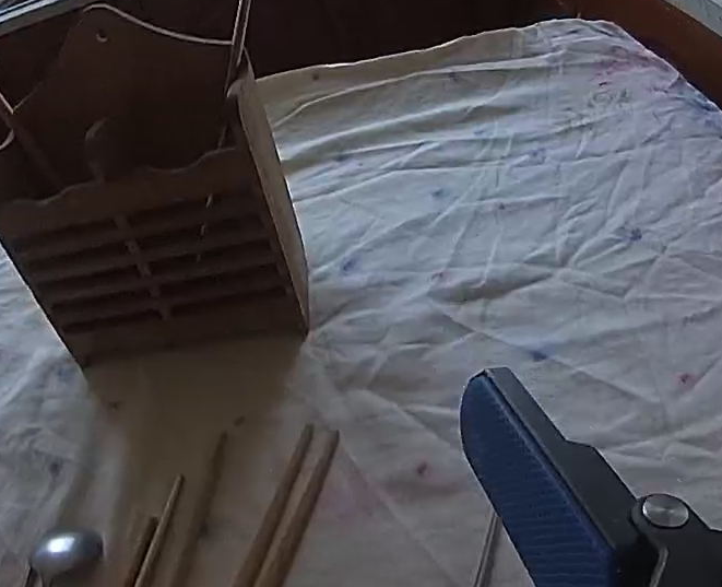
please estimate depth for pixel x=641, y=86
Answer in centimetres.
46.8
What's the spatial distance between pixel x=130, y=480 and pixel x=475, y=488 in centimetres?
15.9
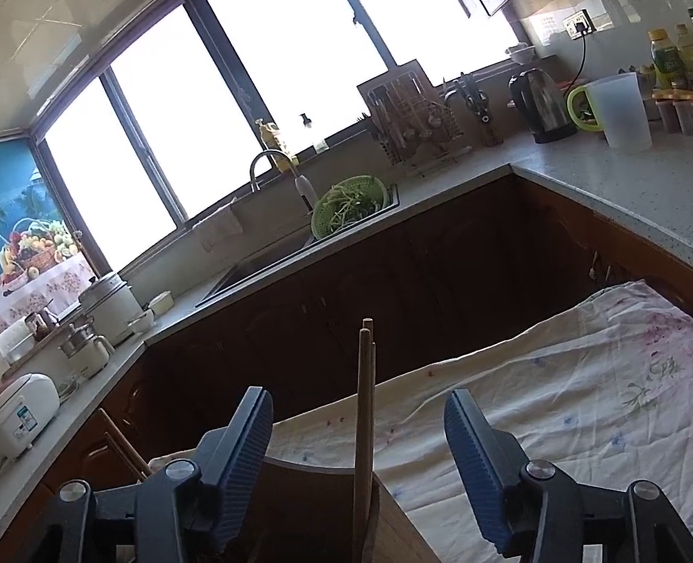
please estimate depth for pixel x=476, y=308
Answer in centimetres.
115.0
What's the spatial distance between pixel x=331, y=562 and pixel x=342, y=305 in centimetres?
101.9
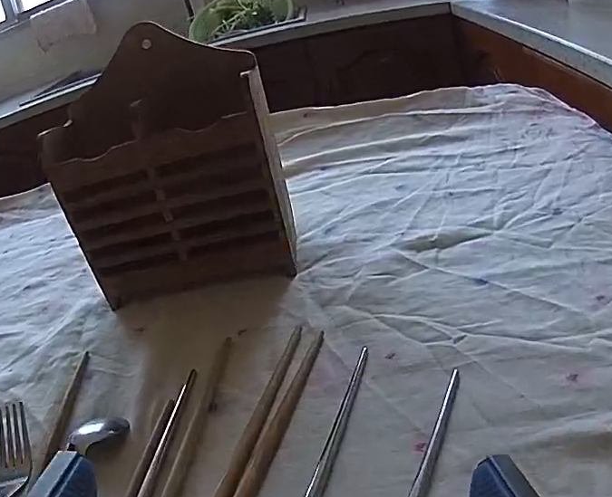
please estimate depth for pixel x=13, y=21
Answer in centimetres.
181.5
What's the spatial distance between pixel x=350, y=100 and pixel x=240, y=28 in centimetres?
39.9
